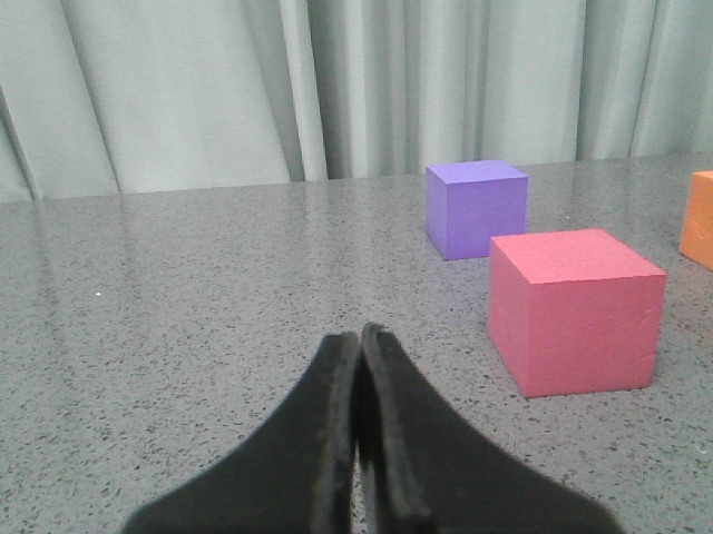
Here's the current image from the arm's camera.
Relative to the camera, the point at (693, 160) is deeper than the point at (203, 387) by 37 cm.
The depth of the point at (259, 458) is 7 cm.
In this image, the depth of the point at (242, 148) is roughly 64 cm.
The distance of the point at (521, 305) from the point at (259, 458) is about 20 cm.
